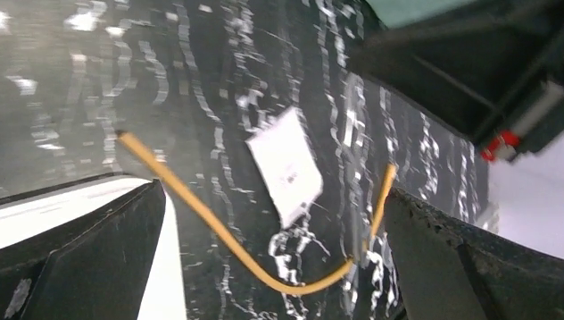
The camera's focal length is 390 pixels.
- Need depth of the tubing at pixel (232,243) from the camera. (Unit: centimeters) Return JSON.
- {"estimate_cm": 31}
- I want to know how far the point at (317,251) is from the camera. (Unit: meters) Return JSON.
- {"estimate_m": 0.40}
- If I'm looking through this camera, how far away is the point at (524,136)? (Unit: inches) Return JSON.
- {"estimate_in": 7}
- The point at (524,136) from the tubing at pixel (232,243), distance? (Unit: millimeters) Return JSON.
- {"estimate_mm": 215}
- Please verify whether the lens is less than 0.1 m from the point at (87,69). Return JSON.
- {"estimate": false}
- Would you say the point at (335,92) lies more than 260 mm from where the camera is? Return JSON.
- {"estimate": true}
